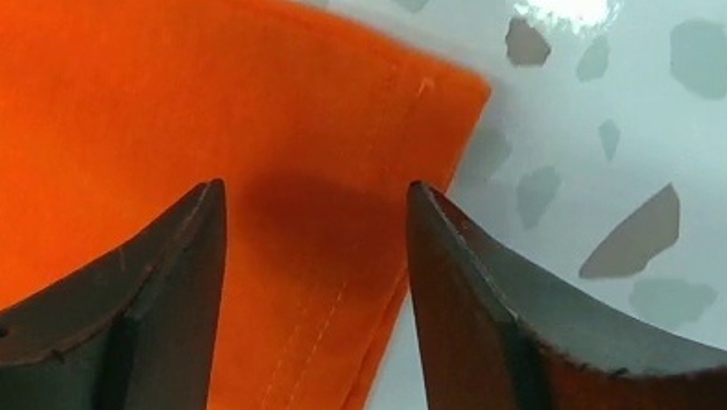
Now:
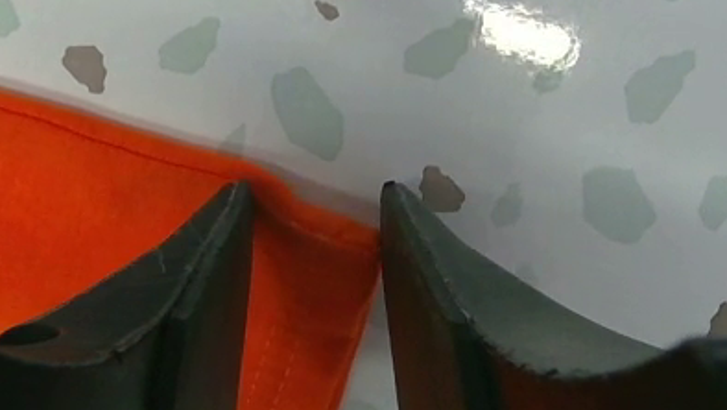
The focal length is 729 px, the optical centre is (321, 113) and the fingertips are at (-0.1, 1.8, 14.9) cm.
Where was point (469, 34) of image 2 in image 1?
out of view
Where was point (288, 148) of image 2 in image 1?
out of view
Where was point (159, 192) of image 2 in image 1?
[246, 43]
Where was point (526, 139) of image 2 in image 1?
out of view
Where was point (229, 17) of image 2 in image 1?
out of view
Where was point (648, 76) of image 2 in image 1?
out of view
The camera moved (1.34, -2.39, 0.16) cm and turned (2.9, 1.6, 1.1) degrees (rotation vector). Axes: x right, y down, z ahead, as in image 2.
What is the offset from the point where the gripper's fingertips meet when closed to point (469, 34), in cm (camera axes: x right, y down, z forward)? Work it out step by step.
Match in image 1: out of view, so can't triangulate
Depth by eye ≈ 14.5 cm
Right of the camera = (x - centre x) · depth / focal length = (469 - 321) · 14.5 / 729 = 2.9 cm
Down from the camera = (y - centre y) · depth / focal length = (34 - 113) · 14.5 / 729 = -1.6 cm
From the fingertips = (right, down, depth) - fingertips = (2.9, -1.6, 14.5) - (-0.1, 1.8, 14.9) = (3.0, -3.4, -0.4) cm
If I closed now, would that point be between the fingertips? no
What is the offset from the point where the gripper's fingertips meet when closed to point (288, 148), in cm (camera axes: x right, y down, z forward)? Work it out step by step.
Match in image 1: out of view, so can't triangulate
Depth by eye ≈ 15.3 cm
Right of the camera = (x - centre x) · depth / focal length = (288 - 321) · 15.3 / 729 = -0.7 cm
Down from the camera = (y - centre y) · depth / focal length = (148 - 113) · 15.3 / 729 = 0.7 cm
From the fingertips = (right, down, depth) - fingertips = (-0.7, 0.7, 15.3) - (-0.1, 1.8, 14.9) = (-0.6, -1.1, 0.4) cm
If I closed now, would that point be between the fingertips? maybe
